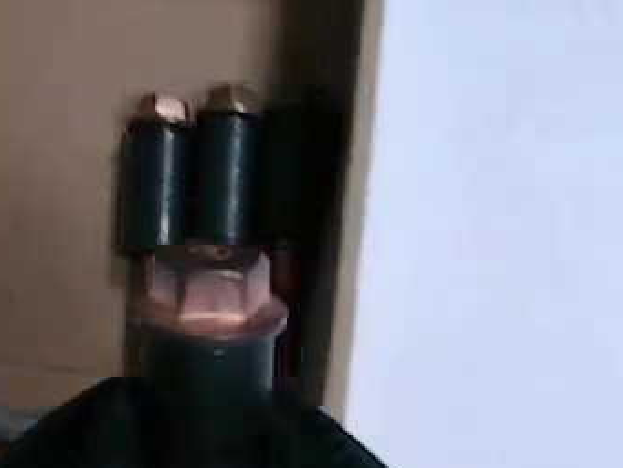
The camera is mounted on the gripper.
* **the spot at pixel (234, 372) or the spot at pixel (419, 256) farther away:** The spot at pixel (419, 256)
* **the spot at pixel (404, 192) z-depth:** 24.3 cm
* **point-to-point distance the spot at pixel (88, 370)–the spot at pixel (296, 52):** 11.4 cm
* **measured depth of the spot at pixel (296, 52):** 25.6 cm
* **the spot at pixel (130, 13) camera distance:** 26.3 cm
